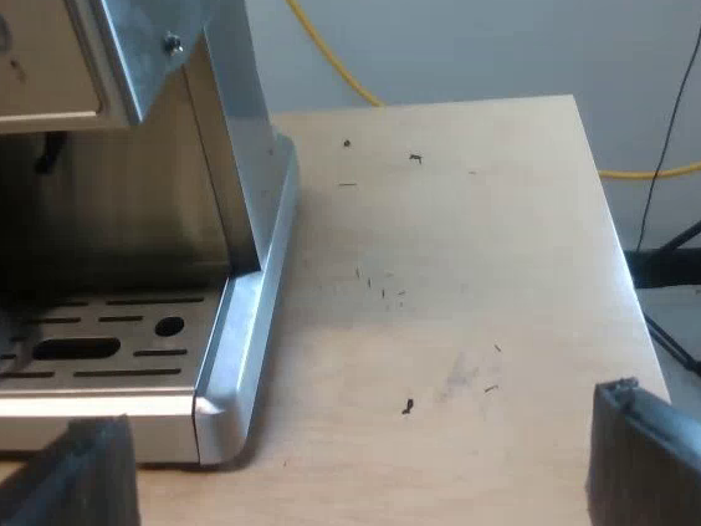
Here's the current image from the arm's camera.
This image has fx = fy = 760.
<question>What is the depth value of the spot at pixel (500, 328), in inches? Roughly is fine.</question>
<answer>roughly 21 inches</answer>
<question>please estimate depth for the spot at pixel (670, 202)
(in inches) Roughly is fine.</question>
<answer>roughly 58 inches</answer>
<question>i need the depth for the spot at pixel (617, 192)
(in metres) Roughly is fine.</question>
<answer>roughly 1.48 metres</answer>
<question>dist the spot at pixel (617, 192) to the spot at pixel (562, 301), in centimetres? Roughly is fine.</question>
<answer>roughly 100 centimetres</answer>
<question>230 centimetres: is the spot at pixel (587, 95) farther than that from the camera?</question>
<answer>no</answer>
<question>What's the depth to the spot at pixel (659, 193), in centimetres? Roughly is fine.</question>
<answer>roughly 147 centimetres</answer>
